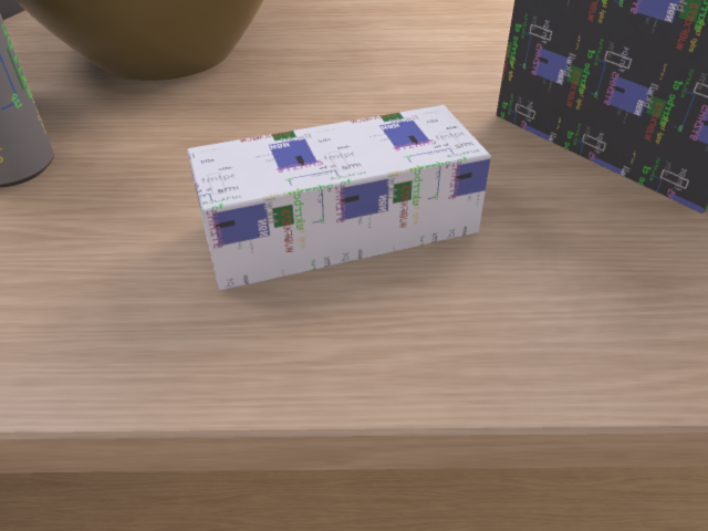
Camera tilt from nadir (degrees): 48
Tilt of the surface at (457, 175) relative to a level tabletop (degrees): 90
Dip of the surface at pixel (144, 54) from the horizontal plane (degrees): 54
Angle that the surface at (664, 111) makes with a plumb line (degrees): 0
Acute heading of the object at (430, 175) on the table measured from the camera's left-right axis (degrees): 18
